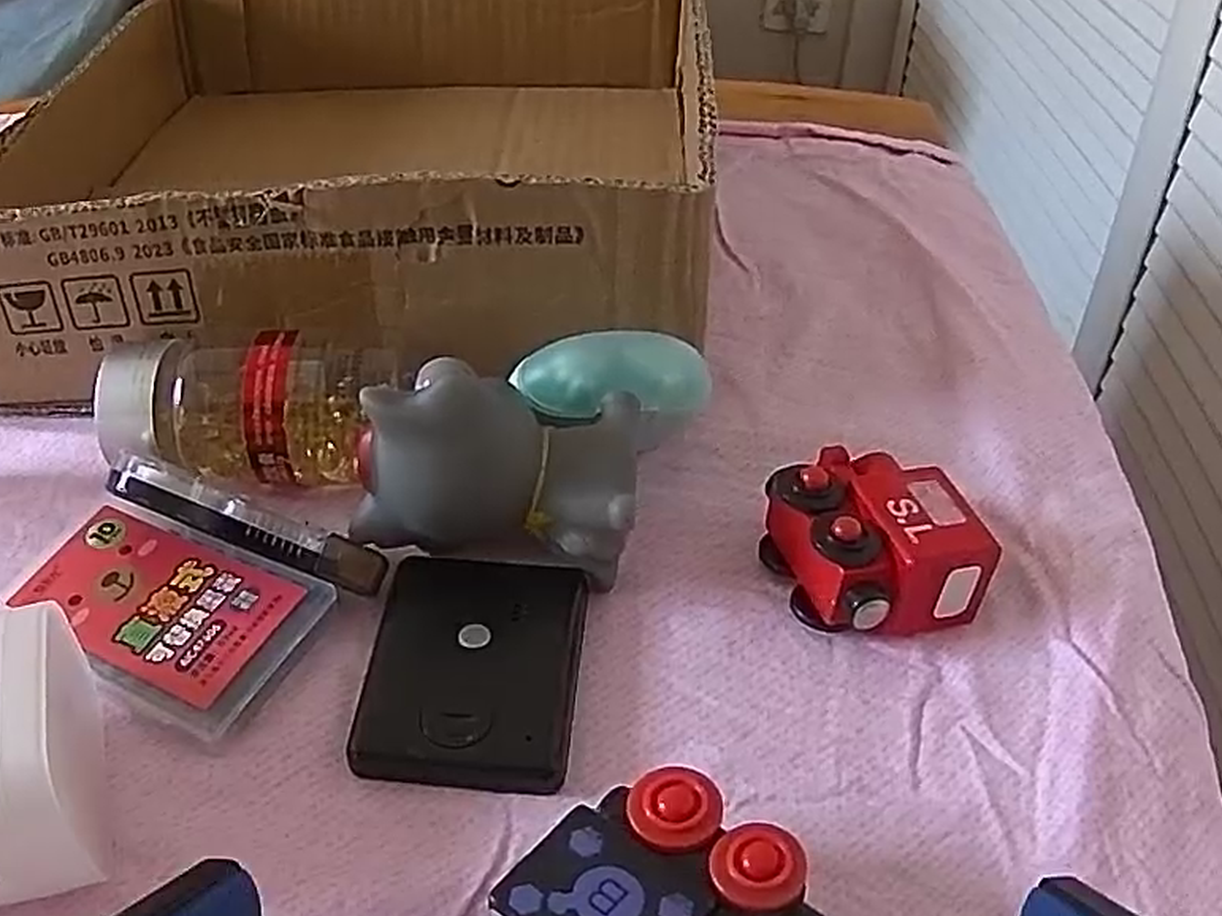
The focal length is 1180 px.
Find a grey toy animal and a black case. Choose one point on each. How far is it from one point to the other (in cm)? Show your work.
Grey toy animal: pixel (458, 466), depth ≈ 28.3 cm
Black case: pixel (449, 709), depth ≈ 27.2 cm
Difference across the image ≈ 5.8 cm
Depth difference = 28.3 − 27.2 = 1.1 cm
Total distance = √(difference across the image² + depth difference²) = √(5.8² + 1.1²) = 5.9 cm
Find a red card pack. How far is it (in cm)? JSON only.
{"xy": [186, 623], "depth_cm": 28.5}
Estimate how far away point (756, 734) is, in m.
0.28
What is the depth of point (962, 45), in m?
1.11
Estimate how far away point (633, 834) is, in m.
0.23
